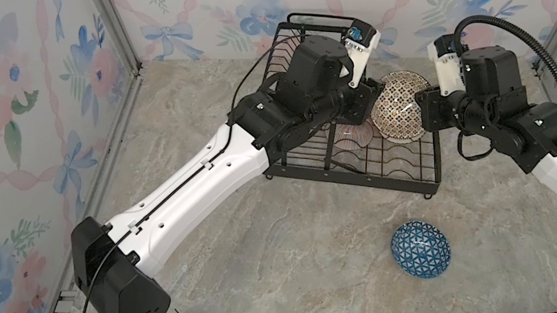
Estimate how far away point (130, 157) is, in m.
1.05
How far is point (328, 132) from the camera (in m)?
0.82
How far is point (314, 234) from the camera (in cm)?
91.4
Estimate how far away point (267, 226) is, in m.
0.92
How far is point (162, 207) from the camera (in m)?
0.45
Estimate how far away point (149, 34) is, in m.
1.18
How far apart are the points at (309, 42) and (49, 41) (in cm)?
63.9
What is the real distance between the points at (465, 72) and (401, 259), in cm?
45.6
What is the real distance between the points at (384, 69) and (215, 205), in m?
0.83
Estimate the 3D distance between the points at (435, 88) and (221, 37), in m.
0.71
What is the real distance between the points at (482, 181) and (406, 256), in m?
0.28
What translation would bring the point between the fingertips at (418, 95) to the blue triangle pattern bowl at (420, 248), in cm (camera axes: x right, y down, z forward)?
3.2, 31.3, 11.4
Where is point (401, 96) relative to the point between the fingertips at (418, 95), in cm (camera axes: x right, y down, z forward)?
-2.9, 0.2, 0.7
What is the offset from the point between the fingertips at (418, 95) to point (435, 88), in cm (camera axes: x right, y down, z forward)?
0.3, -0.9, -9.9
